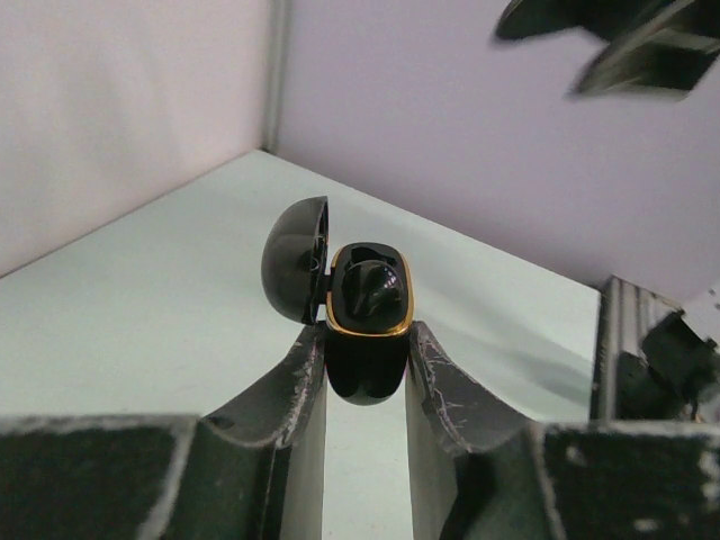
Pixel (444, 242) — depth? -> 0.852 metres
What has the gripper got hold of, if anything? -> a small black case with its lid open
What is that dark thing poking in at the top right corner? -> It's a blurry, dark, angular object that I can't identify for certain.
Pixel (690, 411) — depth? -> 0.563 metres
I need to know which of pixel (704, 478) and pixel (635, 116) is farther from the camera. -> pixel (635, 116)
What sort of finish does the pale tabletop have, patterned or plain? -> plain and smooth
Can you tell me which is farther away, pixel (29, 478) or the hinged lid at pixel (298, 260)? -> the hinged lid at pixel (298, 260)
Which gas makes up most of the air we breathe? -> nitrogen
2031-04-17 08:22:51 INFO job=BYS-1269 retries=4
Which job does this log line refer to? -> The log line refers to job BYS-1269.
